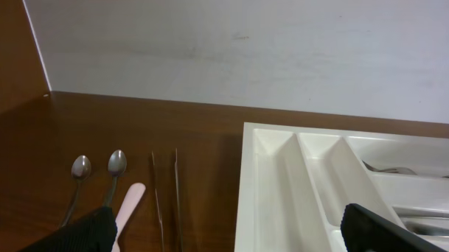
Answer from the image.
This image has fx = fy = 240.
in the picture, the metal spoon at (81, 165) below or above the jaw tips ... above
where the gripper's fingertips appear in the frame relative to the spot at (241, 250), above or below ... above
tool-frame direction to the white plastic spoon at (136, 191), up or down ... down
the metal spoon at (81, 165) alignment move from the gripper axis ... left: 9 in; down: 5 in
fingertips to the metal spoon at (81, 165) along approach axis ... 9 in
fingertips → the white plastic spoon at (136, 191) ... 11 in
